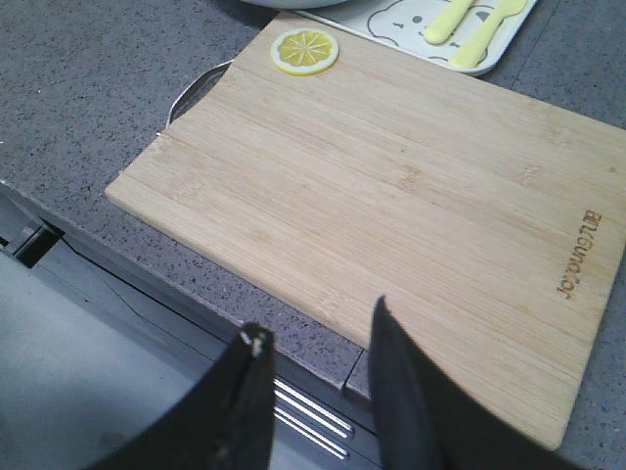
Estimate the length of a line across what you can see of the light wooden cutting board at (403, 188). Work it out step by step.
Actual size ≈ 32.0 cm
Edges: (216, 86), (605, 299)
Size in pixels = √((605 − 216)² + (299 − 86)²) = 443 px
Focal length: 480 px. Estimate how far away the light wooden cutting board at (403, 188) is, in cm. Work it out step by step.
Distance from the camera = focal length × actual size / size in pixels = 480 × 32.0 / 443 = 34.7 cm
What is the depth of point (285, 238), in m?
0.325
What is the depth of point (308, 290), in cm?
30.5
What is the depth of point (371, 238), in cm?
32.2
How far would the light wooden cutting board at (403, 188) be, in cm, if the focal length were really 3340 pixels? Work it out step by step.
Distance from the camera = focal length × actual size / size in pixels = 3340 × 32.0 / 443 = 241.3 cm
